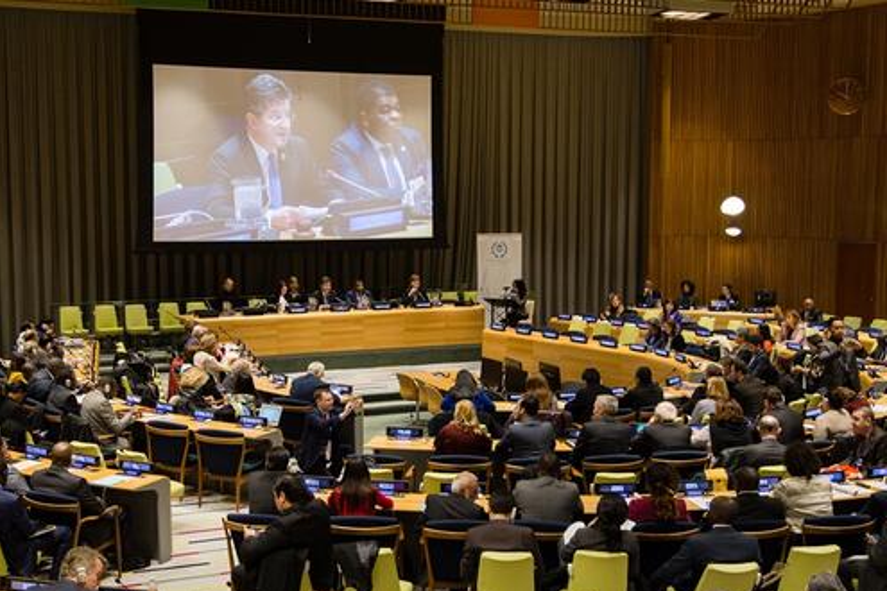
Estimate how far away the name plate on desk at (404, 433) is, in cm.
1185.9
